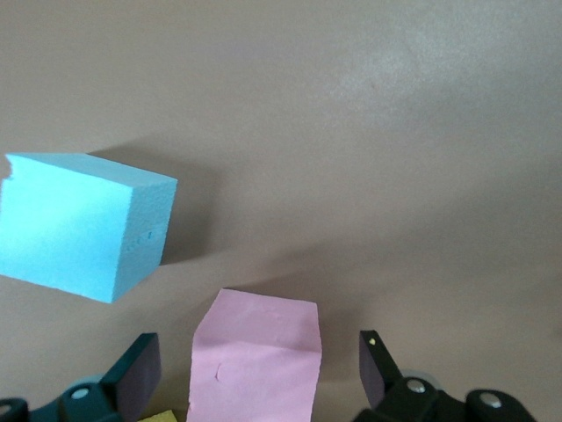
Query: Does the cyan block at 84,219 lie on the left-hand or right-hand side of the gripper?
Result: left
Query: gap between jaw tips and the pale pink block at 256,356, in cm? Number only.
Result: 1.0
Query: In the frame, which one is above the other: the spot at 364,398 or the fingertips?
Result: the fingertips
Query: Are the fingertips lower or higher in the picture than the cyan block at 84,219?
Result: lower
